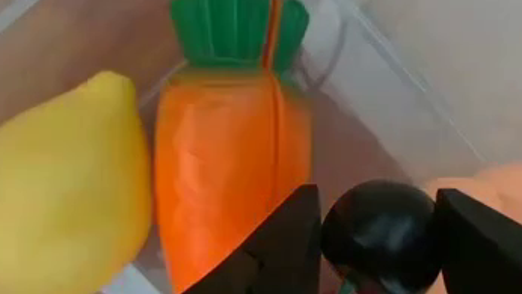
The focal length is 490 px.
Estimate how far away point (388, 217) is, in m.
0.095
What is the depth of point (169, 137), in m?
0.107
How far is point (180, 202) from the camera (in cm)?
10.7
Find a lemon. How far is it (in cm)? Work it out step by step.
Pixel: (49, 211)
Edges: (15, 116), (102, 287)
Apparent span = √((102 - 15)² + (287 - 116)²) = 192 px
True span ≈ 4.2 cm
Distance from the camera = focal length × true span / apparent span = 490 × 4.2 / 192 = 10.7 cm
